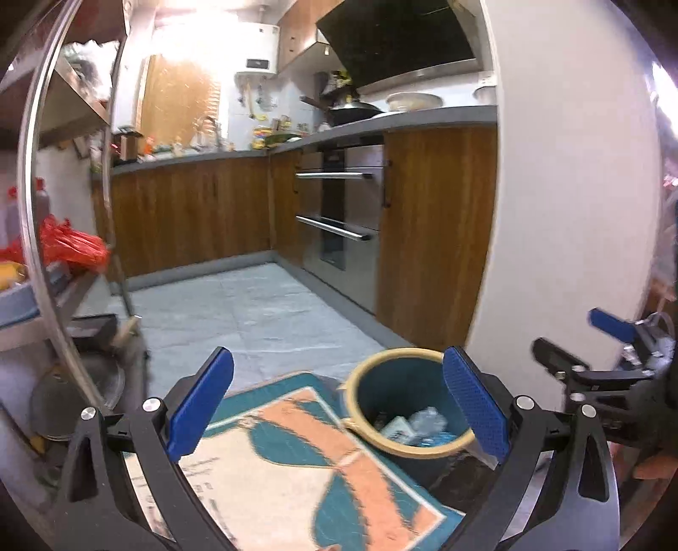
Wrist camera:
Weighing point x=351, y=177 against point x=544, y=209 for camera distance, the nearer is point x=544, y=209.
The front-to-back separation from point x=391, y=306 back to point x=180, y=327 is 16.7 cm.
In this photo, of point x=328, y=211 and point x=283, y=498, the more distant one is point x=328, y=211.
